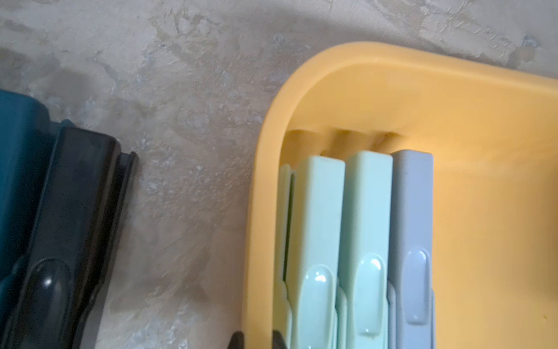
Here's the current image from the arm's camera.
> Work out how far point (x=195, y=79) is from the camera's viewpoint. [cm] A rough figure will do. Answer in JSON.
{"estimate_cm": 16}
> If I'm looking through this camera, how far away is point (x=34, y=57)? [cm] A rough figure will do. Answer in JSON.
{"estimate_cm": 13}
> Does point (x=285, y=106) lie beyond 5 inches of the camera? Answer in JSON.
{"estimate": false}
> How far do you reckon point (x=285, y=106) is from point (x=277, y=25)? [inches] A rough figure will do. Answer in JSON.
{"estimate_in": 4}
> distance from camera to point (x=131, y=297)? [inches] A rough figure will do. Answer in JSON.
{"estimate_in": 5}
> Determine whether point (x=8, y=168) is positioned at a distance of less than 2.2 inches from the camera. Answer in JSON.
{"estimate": false}
